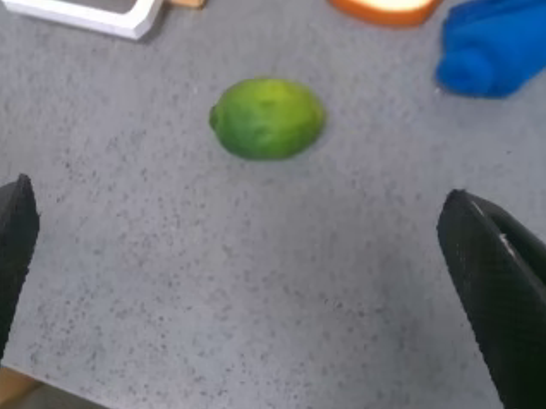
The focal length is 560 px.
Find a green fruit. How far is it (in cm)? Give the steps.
Pixel: (265, 112)
Edges: (210, 118), (323, 118)
Size in the image = 323 - 210 = 113 px
Real size: about 8.6 cm
Distance = focal length * real size / size in the image = 560 * 8.6 / 113 = 42.6 cm
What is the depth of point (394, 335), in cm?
40.1
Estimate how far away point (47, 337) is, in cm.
43.7
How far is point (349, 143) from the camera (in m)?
0.452
